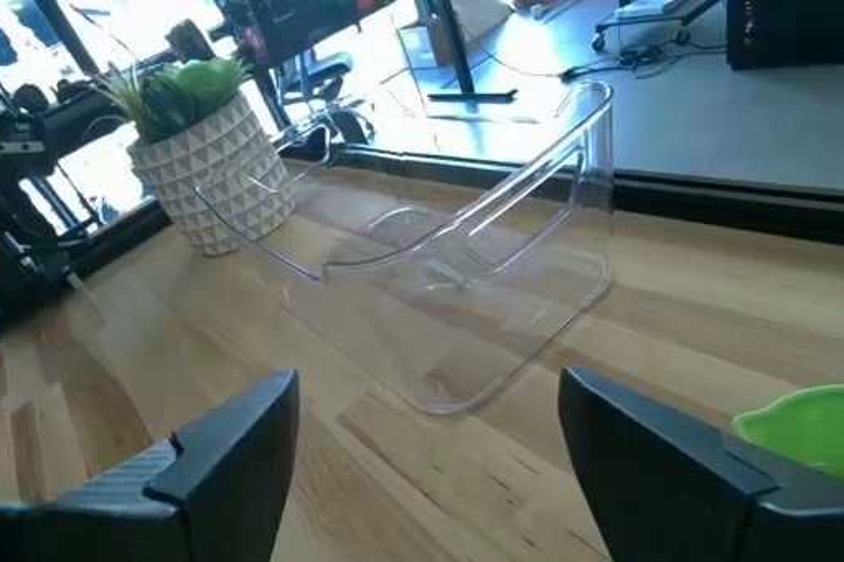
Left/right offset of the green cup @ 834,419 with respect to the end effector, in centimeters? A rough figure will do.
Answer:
With respect to the gripper tips, the lateral displacement of the green cup @ 834,419 is 14cm to the right.
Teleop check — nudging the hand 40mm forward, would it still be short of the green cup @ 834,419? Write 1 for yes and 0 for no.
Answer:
1
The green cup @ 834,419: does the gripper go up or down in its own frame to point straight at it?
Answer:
For pointing at the green cup @ 834,419, the required vertical shift in the gripper frame is down.
